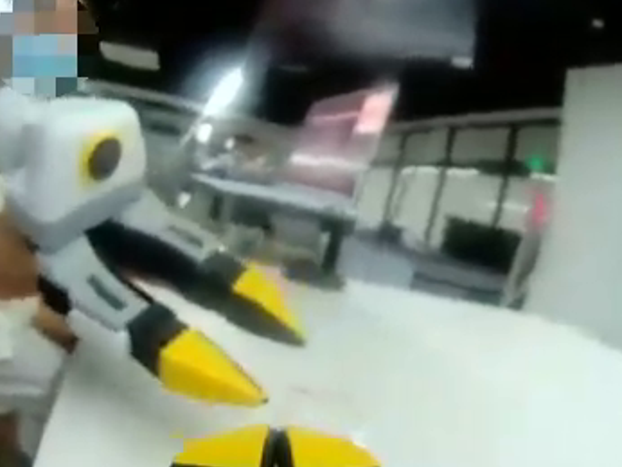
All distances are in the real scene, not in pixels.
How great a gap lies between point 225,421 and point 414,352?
27.5cm

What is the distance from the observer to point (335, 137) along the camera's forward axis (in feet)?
2.643

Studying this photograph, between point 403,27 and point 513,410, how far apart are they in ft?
2.170

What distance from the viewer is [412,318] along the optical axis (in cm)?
57.7

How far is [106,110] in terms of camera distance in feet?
0.521

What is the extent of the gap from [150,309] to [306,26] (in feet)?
2.701

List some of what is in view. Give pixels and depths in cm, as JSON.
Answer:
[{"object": "white table", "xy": [565, 435], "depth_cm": 25.0}]

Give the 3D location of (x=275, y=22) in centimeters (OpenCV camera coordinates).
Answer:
(-7.4, -53.7, 85.2)

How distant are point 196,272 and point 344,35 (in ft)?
2.359

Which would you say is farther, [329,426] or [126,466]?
[329,426]

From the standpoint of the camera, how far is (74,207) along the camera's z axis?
0.150 m

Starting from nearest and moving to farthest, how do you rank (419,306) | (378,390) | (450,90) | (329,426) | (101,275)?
(101,275)
(329,426)
(378,390)
(419,306)
(450,90)

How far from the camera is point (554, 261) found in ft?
8.599

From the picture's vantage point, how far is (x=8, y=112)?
0.430ft

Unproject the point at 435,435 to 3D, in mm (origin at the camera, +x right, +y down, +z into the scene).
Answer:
(91, 138, 227)

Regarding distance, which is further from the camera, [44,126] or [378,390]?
[378,390]

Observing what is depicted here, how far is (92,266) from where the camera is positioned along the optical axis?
6.28 inches

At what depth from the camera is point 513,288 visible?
2981 millimetres
